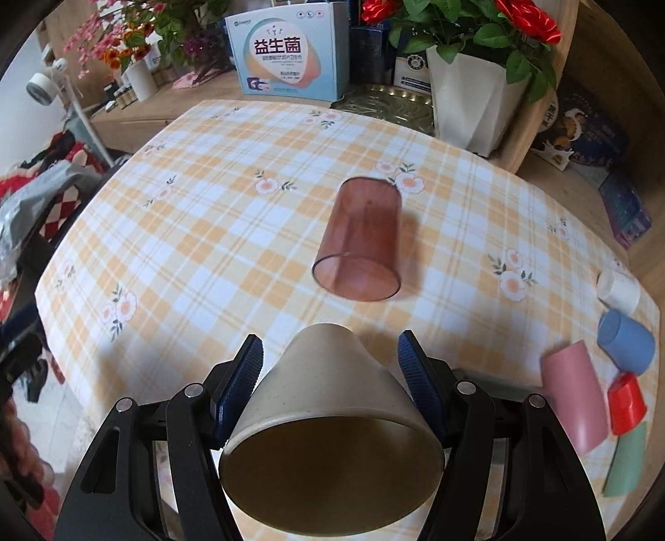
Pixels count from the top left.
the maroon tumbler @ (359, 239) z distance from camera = 17.7 cm
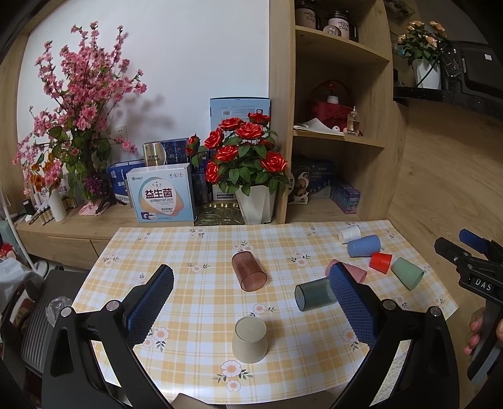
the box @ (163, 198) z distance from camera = 74.1 cm
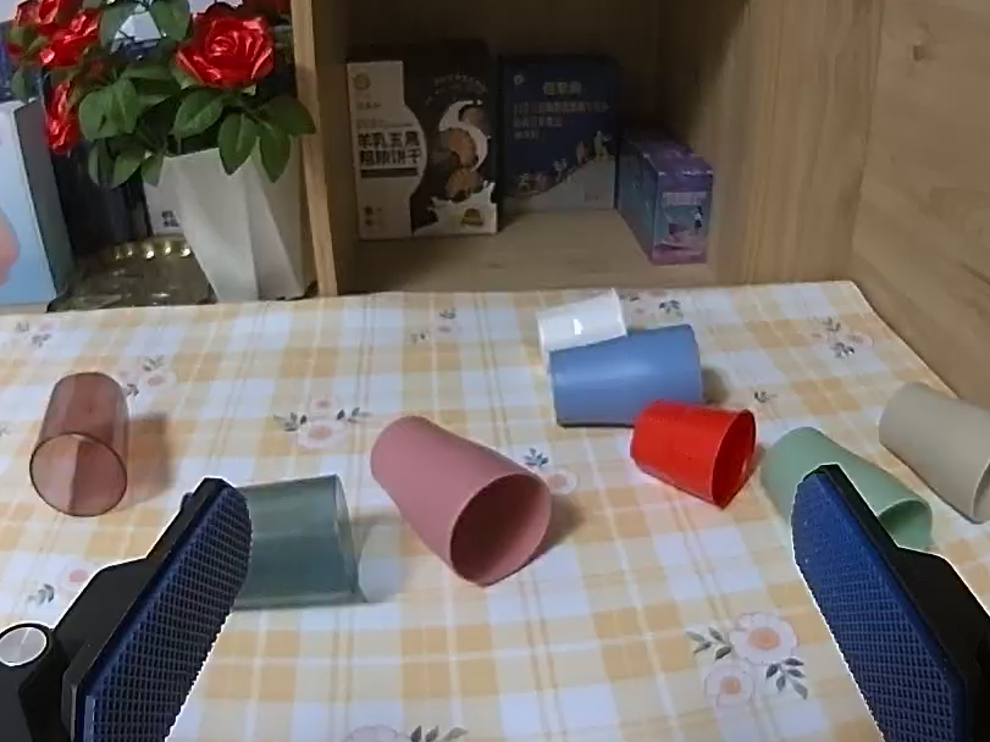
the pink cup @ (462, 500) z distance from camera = 38.1 cm
